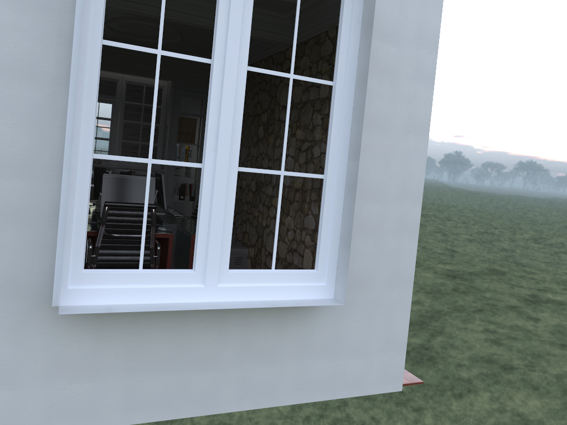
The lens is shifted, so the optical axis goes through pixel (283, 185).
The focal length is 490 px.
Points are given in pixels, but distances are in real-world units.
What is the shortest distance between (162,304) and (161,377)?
48 centimetres

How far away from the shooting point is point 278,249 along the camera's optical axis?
5372mm

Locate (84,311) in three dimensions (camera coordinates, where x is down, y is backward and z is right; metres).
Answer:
(0.59, -2.27, -0.92)

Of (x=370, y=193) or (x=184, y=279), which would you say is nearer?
(x=184, y=279)

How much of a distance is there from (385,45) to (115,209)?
2.48m

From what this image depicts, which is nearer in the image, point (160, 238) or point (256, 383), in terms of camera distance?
point (256, 383)

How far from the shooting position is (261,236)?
584 centimetres

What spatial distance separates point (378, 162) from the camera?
10.3ft

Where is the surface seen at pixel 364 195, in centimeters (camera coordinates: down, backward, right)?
(6, -313, 52)

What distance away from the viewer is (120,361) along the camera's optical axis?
2.58m

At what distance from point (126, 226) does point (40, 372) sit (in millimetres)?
1772

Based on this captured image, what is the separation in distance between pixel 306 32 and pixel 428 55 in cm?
200

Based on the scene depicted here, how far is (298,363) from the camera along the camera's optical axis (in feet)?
9.91

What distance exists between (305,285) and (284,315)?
0.26 meters

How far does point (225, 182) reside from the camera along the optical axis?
8.55ft

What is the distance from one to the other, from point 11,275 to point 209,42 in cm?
481

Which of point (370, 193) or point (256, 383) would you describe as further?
point (370, 193)

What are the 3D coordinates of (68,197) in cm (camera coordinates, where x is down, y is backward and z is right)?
(6, -230, -101)

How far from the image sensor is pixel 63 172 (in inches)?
89.8

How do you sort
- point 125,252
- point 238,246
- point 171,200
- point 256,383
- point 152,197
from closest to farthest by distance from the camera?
point 256,383 → point 125,252 → point 152,197 → point 238,246 → point 171,200

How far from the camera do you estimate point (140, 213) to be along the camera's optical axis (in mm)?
4122

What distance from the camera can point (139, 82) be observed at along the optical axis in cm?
809

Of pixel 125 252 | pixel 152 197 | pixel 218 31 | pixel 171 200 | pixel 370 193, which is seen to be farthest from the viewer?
pixel 171 200
